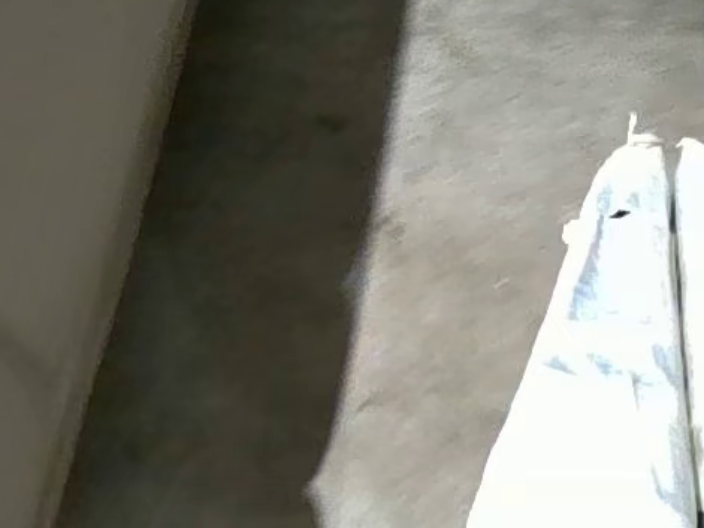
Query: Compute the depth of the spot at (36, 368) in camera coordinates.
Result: 54.3 cm
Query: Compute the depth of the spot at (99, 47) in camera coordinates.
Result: 56.6 cm
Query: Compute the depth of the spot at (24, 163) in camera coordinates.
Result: 50.9 cm
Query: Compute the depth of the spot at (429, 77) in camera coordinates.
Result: 82.6 cm
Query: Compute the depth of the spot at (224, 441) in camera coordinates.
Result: 73.0 cm
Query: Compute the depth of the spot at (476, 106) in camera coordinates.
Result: 80.7 cm
